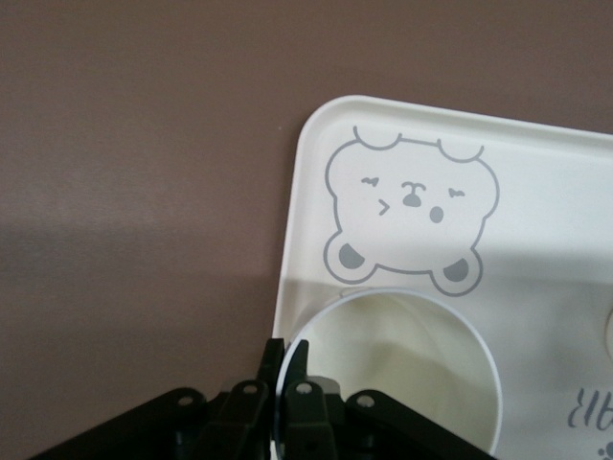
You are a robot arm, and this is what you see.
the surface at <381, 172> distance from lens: 215 millimeters
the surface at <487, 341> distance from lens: 218 millimeters
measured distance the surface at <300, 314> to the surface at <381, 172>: 94 millimeters
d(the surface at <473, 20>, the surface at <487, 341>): 193 millimeters
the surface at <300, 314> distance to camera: 209 millimeters
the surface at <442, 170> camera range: 218 millimeters
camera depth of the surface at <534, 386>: 218 millimeters
